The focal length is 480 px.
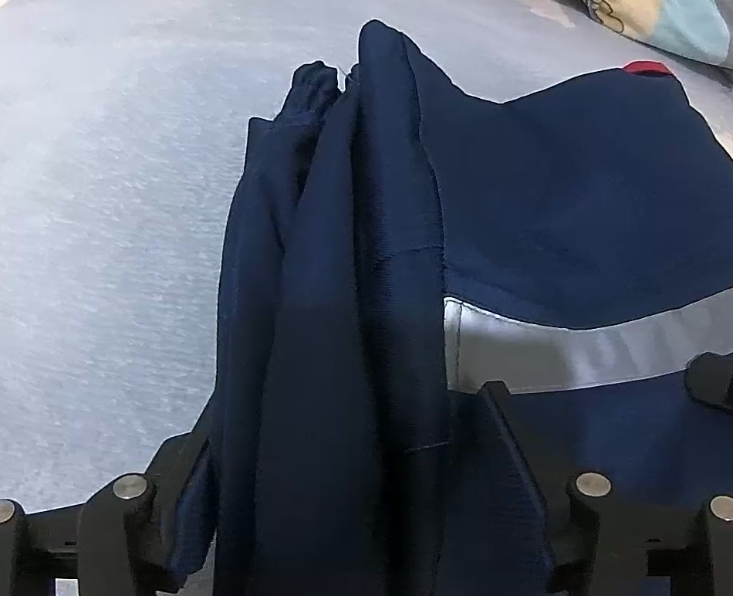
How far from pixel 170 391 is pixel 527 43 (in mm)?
417

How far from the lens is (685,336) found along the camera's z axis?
0.494ft

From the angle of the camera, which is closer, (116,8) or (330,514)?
(330,514)

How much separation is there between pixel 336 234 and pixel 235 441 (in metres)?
0.056

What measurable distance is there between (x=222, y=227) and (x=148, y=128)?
0.250ft

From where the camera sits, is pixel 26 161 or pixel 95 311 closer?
pixel 95 311

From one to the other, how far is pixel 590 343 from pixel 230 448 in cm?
11.3

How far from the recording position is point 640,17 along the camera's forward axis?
47.5 cm

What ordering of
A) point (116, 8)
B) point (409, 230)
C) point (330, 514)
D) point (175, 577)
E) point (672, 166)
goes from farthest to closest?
point (116, 8)
point (672, 166)
point (409, 230)
point (330, 514)
point (175, 577)

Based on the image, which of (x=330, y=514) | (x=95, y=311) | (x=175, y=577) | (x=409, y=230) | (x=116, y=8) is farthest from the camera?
(x=116, y=8)

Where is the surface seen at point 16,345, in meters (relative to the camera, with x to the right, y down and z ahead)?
(-0.124, 0.019, 0.135)

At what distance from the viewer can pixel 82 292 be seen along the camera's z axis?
153 mm

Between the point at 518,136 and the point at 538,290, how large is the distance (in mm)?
67

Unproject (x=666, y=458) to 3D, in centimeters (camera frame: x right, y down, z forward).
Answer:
(10.0, 5.5, 13.0)

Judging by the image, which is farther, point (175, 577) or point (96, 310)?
point (96, 310)

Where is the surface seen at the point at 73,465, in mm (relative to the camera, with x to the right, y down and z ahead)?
(-91, 54, 122)

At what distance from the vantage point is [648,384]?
14.0cm

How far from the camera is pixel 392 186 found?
0.127 metres

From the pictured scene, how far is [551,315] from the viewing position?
143mm

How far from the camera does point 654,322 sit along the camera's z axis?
151 millimetres

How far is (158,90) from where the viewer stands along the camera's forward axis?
223 mm

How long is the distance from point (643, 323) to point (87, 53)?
327 millimetres

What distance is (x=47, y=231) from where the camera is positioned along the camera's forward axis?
0.161 meters
